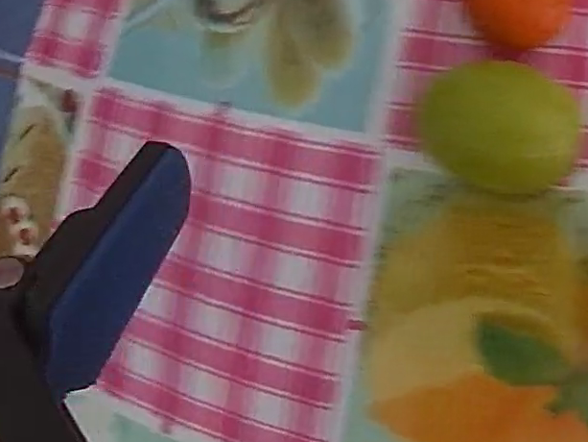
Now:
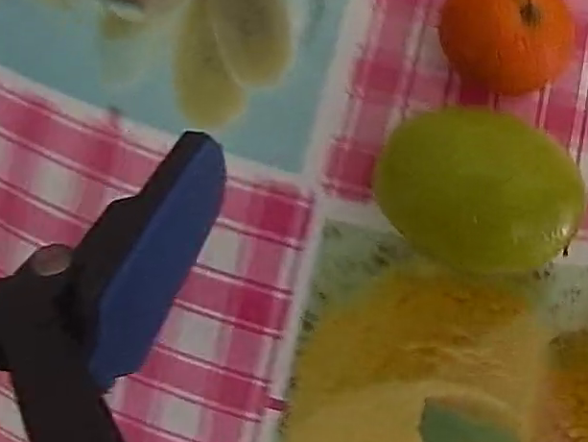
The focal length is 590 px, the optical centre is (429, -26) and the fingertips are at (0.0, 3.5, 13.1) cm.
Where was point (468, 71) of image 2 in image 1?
[487, 37]
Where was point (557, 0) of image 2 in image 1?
out of view
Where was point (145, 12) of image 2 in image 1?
[239, 26]
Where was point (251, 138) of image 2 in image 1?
[327, 111]
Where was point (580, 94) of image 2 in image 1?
out of view
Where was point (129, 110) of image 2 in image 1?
[234, 101]
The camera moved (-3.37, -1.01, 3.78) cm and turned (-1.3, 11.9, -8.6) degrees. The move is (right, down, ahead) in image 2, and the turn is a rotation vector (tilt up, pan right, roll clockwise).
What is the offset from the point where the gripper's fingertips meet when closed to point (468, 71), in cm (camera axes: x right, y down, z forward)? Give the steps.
Match in image 1: (487, 37)
Lens distortion: small
With the camera's turn undone = (487, 37) rotated by (1.3, -11.9, 8.6) degrees = (355, 22)
Parallax in x = 355 - 468 = -113 px
Pixels from centre = 355 - 429 = -74 px
Depth = (focal length · move right - pixels from centre · move ahead) / parallax = (590 · (-3.37) - (-74) · 3.78) / (-113) = (-1988.3 - (-279.72)) / (-113) = -1708.58 / (-113) = 15.1 cm
Right of the camera = (x - centre x) · depth / focal length = (468 - 429) · 15.1 / 590 = 1.0 cm
Down from the camera = (y - centre y) · depth / focal length = (71 - (-26)) · 15.1 / 590 = 2.5 cm
Offset = (right, down, depth) - fingertips = (1.0, 2.5, 15.1) - (0.0, 3.5, 13.1) = (1.0, -1.0, 2.0) cm
Between the fingers? no
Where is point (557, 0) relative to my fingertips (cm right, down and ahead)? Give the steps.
Match in image 1: out of view, so can't triangulate
Depth by eye ≈ 15.2 cm
Right of the camera = (x - centre x) · depth / focal length = (557 - 429) · 15.2 / 590 = 3.3 cm
Down from the camera = (y - centre y) · depth / focal length = (0 - (-26)) · 15.2 / 590 = 0.7 cm
Offset = (right, down, depth) - fingertips = (3.3, 0.7, 15.2) - (0.0, 3.5, 13.1) = (3.3, -2.8, 2.1) cm
Between the fingers? no
